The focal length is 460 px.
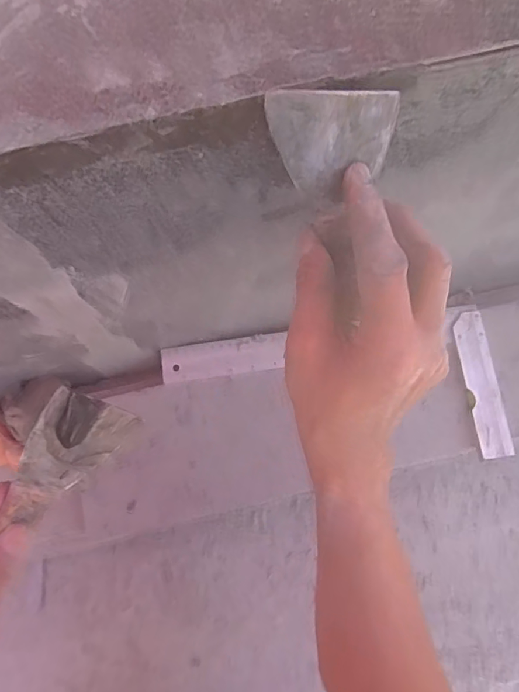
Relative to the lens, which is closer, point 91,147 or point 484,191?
point 91,147

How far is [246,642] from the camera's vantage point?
52.6cm

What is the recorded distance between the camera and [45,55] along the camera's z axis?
22.2cm

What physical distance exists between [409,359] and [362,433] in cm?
5.7

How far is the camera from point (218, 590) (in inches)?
21.29

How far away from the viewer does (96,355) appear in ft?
1.572

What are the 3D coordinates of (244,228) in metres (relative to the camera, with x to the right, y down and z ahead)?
(-0.011, -0.081, 0.319)

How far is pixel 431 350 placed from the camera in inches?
9.54

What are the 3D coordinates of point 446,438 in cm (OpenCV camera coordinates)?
(20.2, 9.9, 49.9)

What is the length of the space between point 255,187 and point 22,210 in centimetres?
12.9

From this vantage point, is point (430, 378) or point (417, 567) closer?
point (430, 378)

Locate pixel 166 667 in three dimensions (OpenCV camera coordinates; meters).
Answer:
(-0.103, 0.359, 0.518)

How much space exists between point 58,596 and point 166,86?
55.7cm

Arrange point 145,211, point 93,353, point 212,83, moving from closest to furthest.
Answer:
1. point 212,83
2. point 145,211
3. point 93,353

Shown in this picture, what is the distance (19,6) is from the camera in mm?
234

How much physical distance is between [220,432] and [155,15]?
1.239ft

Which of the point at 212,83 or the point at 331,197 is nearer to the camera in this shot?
the point at 212,83

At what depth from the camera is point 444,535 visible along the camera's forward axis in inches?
21.52

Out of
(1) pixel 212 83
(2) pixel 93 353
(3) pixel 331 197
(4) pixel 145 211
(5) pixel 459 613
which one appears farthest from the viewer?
(5) pixel 459 613

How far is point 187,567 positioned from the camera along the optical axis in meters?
0.543

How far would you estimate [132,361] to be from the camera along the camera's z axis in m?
0.525

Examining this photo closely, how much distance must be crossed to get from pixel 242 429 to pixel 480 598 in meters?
0.338

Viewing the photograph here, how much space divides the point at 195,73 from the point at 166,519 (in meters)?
0.419
